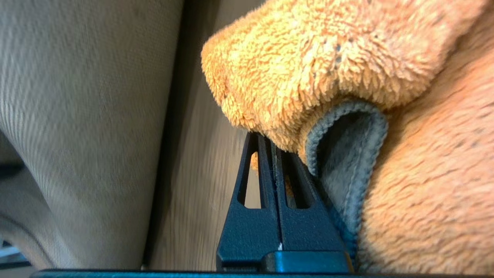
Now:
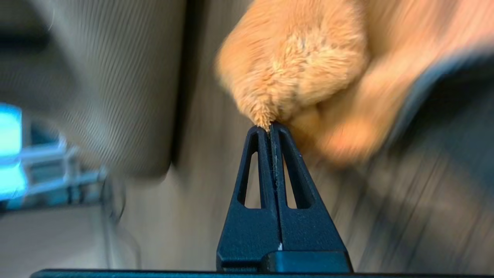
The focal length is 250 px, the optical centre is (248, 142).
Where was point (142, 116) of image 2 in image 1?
[113, 228]
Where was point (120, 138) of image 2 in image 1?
[89, 249]
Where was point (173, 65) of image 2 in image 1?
[148, 180]
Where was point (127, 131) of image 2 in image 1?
[97, 243]
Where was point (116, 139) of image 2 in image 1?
[84, 250]
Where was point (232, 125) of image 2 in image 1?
[202, 252]
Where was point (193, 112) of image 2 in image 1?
[167, 220]
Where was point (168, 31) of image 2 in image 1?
[143, 156]
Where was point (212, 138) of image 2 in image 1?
[184, 254]
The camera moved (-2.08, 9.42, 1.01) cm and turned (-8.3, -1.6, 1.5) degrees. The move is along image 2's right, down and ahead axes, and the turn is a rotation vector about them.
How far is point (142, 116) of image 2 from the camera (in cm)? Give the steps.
Same point in image 1: (113, 228)
Lens distortion: small
With the camera's turn undone = (113, 228) rotated by (8.3, 1.6, -1.5) degrees = (129, 191)
Disparity in y = 191 - 116 = 75 px
Pixels from centre = 191 - 142 = 49 px
Depth = (focal length * move down - pixels from centre * move ahead) / disparity = (250 * 9.42 - 49 * 1.01) / 75 = (2355 - 49.49) / 75 = 2305.51 / 75 = 30.7 cm
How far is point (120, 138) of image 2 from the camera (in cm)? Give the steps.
Same point in image 1: (89, 249)
Lens distortion: small
With the camera's turn undone = (89, 249) rotated by (8.3, 1.6, -1.5) degrees = (108, 211)
Disparity in y = 211 - 138 = 73 px
Pixels from centre = 211 - 142 = 69 px
Depth = (focal length * move down - pixels from centre * move ahead) / disparity = (250 * 9.42 - 69 * 1.01) / 73 = (2355 - 69.69) / 73 = 2285.31 / 73 = 31.3 cm
